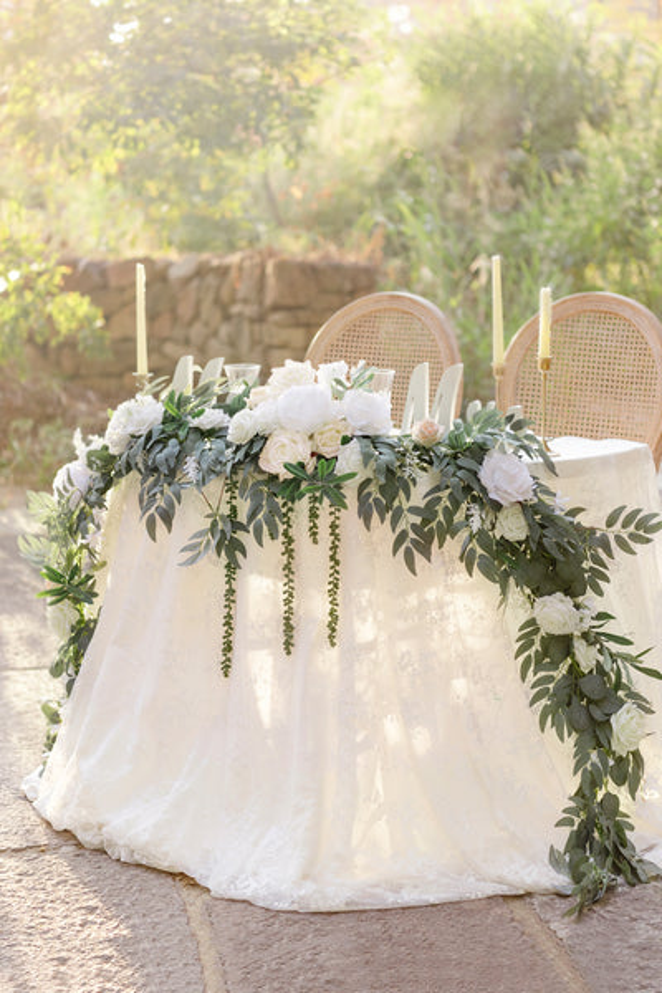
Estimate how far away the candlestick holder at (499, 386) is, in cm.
279.5
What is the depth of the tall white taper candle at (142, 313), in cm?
272.7
